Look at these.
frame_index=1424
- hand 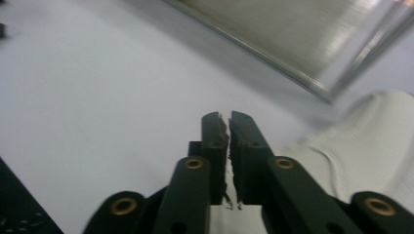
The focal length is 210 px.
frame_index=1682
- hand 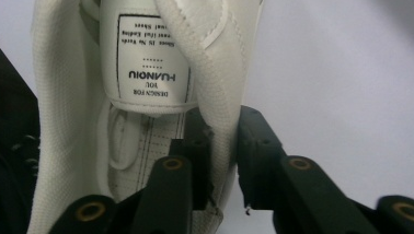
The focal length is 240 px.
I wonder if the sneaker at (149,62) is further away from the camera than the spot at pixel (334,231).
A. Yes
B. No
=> A. Yes
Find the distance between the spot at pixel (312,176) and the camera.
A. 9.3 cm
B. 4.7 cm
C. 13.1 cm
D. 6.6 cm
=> D. 6.6 cm
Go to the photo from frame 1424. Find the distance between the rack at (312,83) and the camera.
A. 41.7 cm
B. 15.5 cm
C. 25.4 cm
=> C. 25.4 cm
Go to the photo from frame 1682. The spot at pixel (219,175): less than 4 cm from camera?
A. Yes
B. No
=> B. No
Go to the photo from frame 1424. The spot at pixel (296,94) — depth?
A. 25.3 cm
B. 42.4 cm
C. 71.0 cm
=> A. 25.3 cm
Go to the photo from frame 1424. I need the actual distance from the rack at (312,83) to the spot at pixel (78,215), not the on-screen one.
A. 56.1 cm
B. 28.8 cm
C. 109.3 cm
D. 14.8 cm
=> B. 28.8 cm
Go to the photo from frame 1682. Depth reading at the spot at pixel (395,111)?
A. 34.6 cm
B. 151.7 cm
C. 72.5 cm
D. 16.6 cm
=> D. 16.6 cm
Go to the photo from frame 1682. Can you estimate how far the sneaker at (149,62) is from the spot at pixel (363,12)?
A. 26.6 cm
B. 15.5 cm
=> B. 15.5 cm
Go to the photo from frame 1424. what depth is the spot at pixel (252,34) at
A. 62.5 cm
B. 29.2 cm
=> B. 29.2 cm
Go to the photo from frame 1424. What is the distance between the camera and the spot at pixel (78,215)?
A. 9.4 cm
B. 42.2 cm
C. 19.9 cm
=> C. 19.9 cm
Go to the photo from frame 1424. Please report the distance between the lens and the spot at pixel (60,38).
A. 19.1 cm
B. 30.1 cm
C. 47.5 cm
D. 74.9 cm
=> B. 30.1 cm
